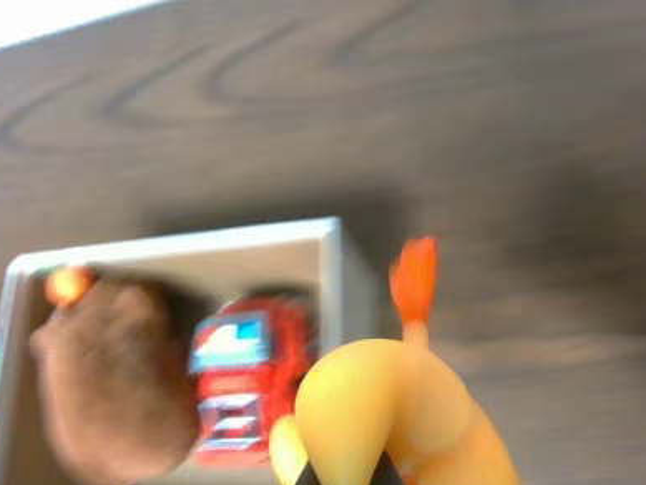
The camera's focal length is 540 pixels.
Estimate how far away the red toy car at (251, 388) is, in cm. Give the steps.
Actual size ≈ 8.7 cm
Opposite edges: (251, 298), (251, 465)
Size in pixels = 465 - 298 = 167 px
Depth = focal length × actual size / size in pixels = 540 × 8.7 / 167 = 28.1 cm
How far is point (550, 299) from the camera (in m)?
0.314
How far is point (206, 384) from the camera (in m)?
0.274
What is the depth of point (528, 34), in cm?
36.2
